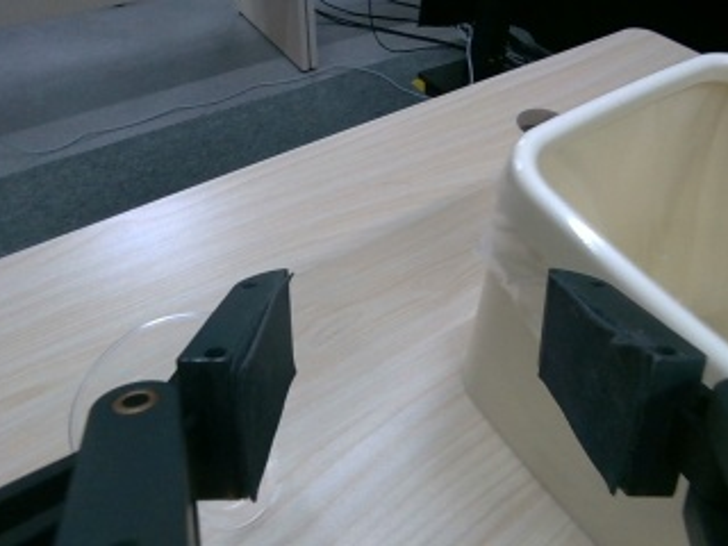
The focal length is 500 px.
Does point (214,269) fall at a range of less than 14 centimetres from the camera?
no

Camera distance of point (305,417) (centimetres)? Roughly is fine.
Roughly 27 centimetres from the viewpoint.

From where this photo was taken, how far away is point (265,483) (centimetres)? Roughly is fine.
It's about 25 centimetres away.

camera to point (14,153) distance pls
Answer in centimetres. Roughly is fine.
Roughly 143 centimetres from the viewpoint.

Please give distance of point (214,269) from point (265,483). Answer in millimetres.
144 millimetres or so.

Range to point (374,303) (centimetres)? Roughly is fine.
That's 31 centimetres.

